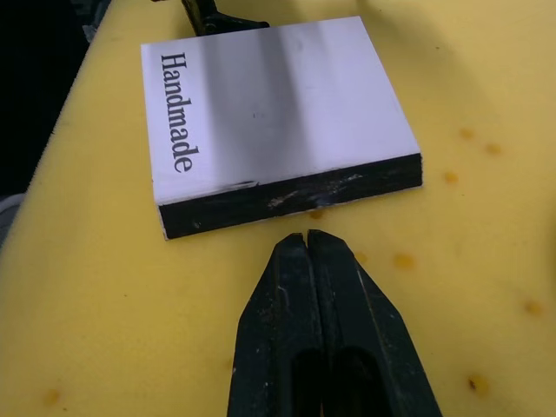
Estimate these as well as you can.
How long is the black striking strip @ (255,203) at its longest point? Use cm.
8.5
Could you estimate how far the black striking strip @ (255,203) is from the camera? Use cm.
10.6
